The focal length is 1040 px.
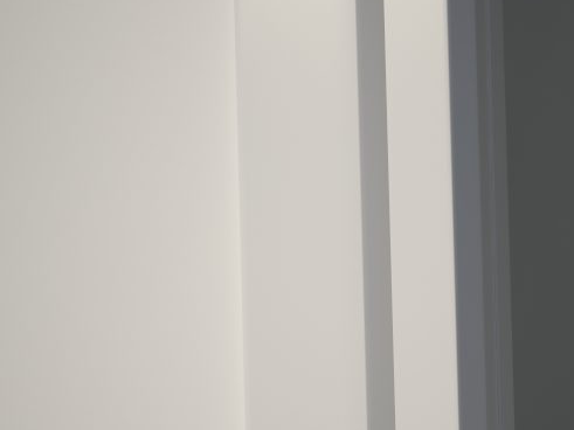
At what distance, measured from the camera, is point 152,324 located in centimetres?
33

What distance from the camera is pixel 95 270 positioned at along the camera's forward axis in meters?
0.34

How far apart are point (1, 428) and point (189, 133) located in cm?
13

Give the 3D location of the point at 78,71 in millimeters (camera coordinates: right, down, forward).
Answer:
(-68, -46, 356)

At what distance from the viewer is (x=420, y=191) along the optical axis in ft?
0.90

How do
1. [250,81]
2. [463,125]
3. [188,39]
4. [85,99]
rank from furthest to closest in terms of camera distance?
[85,99] > [188,39] > [250,81] > [463,125]

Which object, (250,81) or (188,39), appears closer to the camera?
(250,81)

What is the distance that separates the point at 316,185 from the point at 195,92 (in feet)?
0.19

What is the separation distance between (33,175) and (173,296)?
7 cm

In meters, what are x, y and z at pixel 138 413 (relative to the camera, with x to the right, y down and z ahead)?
(-0.05, 0.06, 0.33)

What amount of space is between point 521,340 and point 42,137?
319 millimetres

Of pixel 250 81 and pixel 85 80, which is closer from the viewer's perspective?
pixel 250 81

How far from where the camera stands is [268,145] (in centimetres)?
30

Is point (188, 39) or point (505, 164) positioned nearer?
point (505, 164)

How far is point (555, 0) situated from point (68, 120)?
41cm

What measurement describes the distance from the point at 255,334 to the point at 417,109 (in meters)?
0.08

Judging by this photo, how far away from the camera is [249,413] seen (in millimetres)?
297

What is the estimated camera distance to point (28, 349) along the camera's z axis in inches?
14.1

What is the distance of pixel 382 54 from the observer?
0.95 ft

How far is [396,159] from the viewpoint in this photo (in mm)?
280

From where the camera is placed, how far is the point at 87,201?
0.35 meters

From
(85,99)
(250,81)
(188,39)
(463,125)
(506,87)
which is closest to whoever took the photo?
(463,125)

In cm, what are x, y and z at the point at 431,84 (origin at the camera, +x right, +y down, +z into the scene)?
(4, -3, 28)
